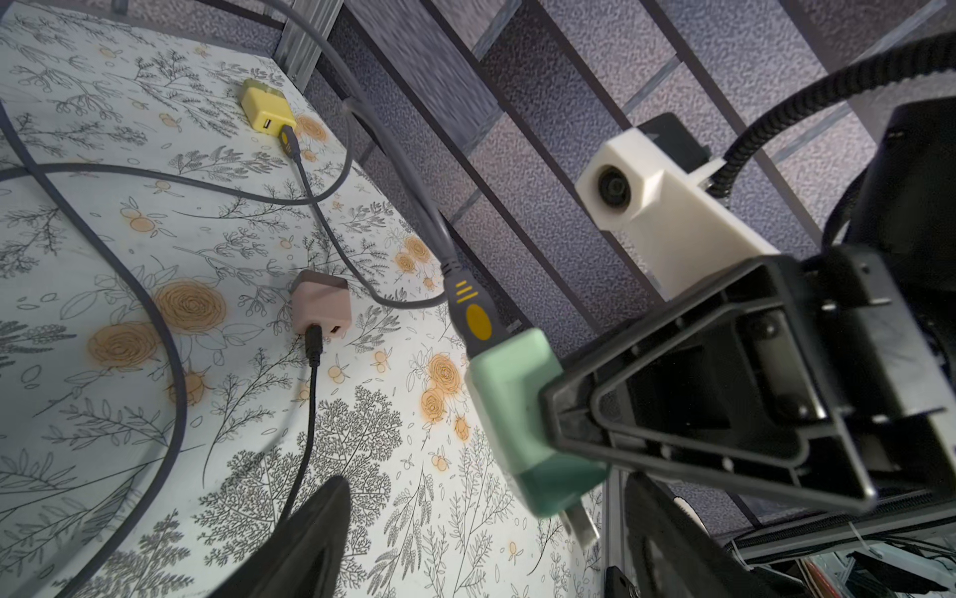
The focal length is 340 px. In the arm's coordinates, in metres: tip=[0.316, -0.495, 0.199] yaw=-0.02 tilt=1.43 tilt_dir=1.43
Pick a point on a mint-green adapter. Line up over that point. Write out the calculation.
Mint-green adapter: at (518, 414)
Spot straight below the gripper: (483, 487)
Gap right in the image: about -0.003 m
Gap up in the image: about 0.010 m
Image right, in the arm's axes = (cos(yaw), sin(yaw)) = (cos(-0.02), sin(-0.02)) = (1.000, -0.020)
Image up, in the arm's axes = (-sin(yaw), cos(yaw)) = (0.020, 1.000)
Move = gap right * image right + gap up * image up = -0.003 * (1.000, -0.020) + 0.010 * (0.020, 1.000) = (-0.003, 0.010) m
New position = tip + move = (0.316, -0.495) + (-0.003, 0.010) = (0.313, -0.485) m
Length of the move = sqrt((-0.003)^2 + 0.010^2) = 0.010 m
Lined up to begin with (within 0.02 m)? 0.010 < 0.02, so yes
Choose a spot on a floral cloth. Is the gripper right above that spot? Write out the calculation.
Floral cloth: at (104, 414)
Spot straight below the gripper: (483, 487)
Gap right in the image: about -0.113 m
Gap up in the image: about 0.058 m
Image right, in the arm's axes = (cos(yaw), sin(yaw)) = (cos(-0.02), sin(-0.02)) = (1.000, -0.020)
Image up, in the arm's axes = (-sin(yaw), cos(yaw)) = (0.020, 1.000)
Move = gap right * image right + gap up * image up = -0.113 * (1.000, -0.020) + 0.058 * (0.020, 1.000) = (-0.112, 0.060) m
New position = tip + move = (0.316, -0.495) + (-0.112, 0.060) = (0.204, -0.435) m
Length of the move = sqrt((-0.112)^2 + 0.060^2) = 0.127 m
Lined up (within 0.02 m)? 0.127 >= 0.02, so no
